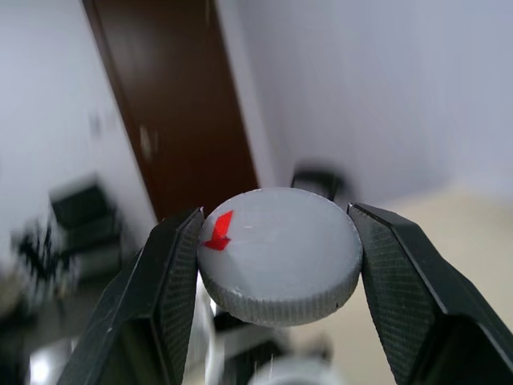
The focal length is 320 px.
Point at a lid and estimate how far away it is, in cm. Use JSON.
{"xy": [279, 255], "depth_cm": 8.7}
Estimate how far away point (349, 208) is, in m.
0.108
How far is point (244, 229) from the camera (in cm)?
9.5
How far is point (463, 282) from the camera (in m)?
0.063
